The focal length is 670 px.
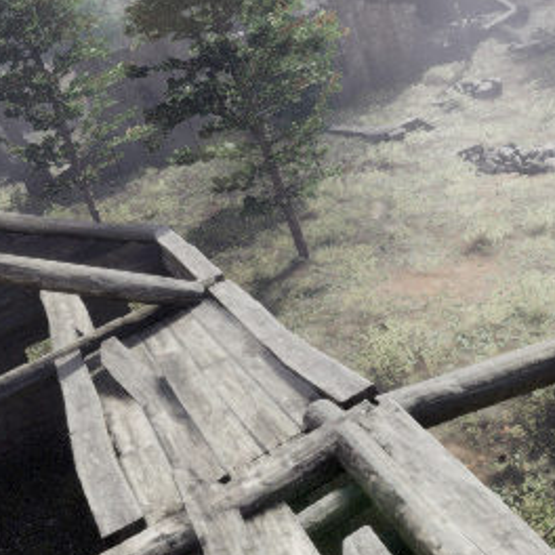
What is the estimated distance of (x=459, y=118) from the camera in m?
34.6

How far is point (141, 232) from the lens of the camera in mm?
14265

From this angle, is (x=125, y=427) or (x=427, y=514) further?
(x=125, y=427)

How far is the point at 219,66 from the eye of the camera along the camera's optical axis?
17276mm

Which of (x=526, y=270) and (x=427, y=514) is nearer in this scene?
(x=427, y=514)

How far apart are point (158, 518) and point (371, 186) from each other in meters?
21.2

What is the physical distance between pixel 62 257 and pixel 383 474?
10187mm

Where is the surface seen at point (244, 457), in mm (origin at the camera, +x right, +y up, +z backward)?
(-318, -1702, -6510)

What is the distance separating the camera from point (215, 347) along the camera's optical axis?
346 inches

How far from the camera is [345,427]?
6167mm

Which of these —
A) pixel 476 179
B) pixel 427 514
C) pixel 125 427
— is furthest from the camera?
pixel 476 179

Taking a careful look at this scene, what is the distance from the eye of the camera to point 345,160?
30315 millimetres

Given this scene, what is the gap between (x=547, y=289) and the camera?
48.9 ft

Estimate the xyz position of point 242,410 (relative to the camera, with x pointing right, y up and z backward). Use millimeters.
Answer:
(-376, -1402, -7214)

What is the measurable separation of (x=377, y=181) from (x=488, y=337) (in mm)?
12770

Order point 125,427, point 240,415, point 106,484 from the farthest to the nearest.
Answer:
point 125,427, point 240,415, point 106,484

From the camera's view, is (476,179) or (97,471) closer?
(97,471)

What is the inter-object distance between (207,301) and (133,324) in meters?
1.18

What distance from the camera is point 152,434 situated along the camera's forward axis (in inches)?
291

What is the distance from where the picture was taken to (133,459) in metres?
7.06

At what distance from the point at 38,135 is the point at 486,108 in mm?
31469

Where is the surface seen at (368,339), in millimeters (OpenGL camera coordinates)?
(2129, -1420, -15938)

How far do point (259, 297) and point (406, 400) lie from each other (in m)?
13.0
